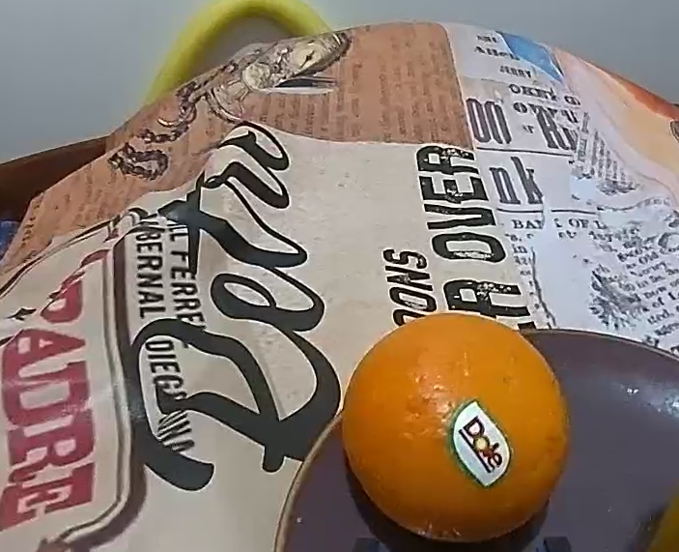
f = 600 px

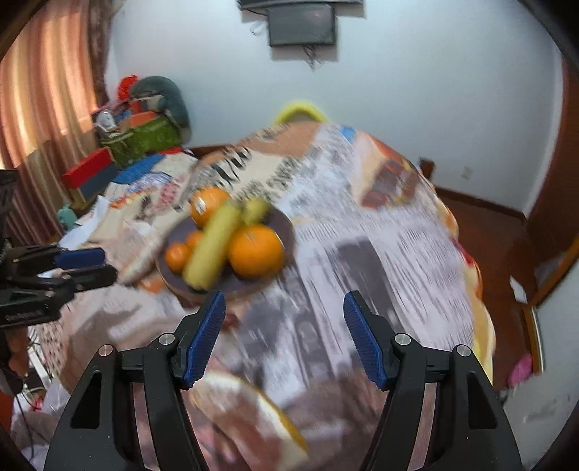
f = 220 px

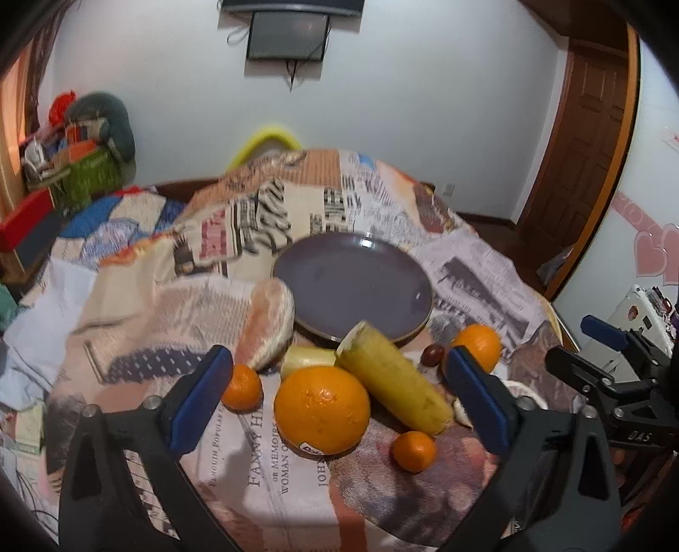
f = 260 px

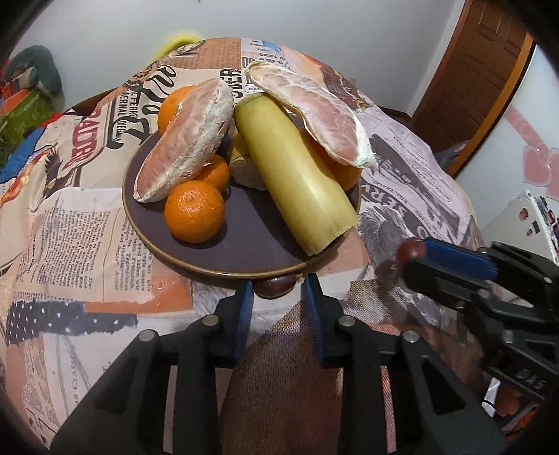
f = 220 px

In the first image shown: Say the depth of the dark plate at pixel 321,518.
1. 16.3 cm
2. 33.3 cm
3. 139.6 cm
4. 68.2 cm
1

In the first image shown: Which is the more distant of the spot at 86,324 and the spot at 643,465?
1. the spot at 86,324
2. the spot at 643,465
1

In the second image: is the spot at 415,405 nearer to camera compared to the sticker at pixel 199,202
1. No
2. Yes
2

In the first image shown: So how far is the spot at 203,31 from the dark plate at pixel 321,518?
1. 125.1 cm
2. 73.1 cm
1

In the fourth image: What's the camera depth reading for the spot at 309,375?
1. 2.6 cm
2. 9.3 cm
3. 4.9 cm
2

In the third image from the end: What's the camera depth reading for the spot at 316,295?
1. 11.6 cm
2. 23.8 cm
2

